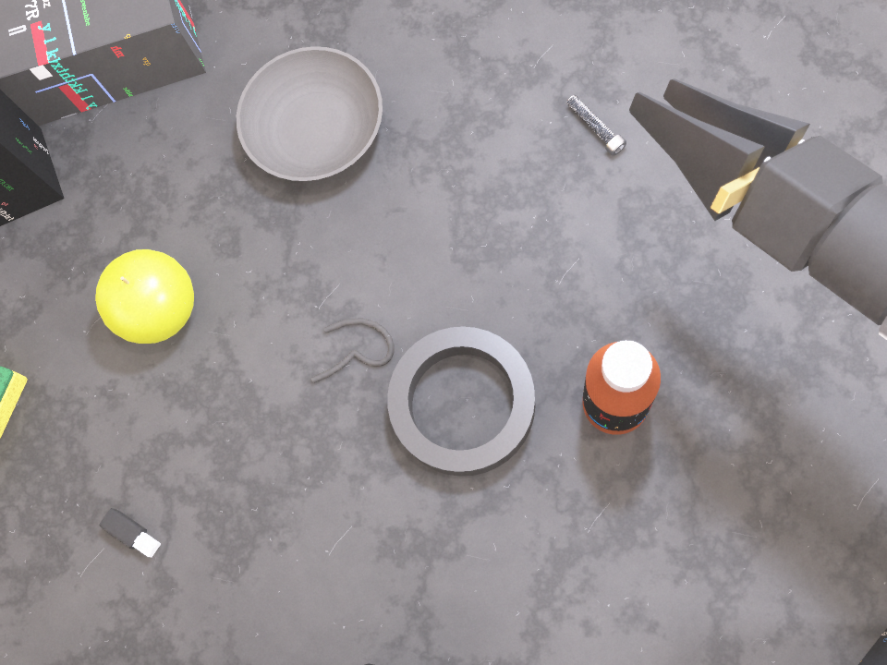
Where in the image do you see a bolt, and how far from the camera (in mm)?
(597, 126), 774 mm

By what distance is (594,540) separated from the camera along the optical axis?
2.296 ft

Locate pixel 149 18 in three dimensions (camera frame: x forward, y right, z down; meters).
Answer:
(0.769, -0.227, -0.243)

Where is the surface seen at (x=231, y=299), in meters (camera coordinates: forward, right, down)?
(0.778, -0.166, -0.026)

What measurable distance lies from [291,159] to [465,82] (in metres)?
0.154

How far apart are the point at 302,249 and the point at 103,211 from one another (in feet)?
0.561

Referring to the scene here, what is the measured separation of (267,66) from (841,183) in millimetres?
475

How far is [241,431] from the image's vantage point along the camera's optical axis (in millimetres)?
748

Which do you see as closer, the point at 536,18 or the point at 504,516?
the point at 504,516

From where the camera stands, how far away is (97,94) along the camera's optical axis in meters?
0.822

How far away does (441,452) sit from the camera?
2.310 feet

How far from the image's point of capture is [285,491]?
73.2cm

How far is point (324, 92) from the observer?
0.815 metres

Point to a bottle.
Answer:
(620,387)

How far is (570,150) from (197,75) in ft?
1.047

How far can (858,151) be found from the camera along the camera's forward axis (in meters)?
0.758

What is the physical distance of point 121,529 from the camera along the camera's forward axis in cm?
72.5

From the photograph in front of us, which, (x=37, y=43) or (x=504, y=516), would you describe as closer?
(x=504, y=516)
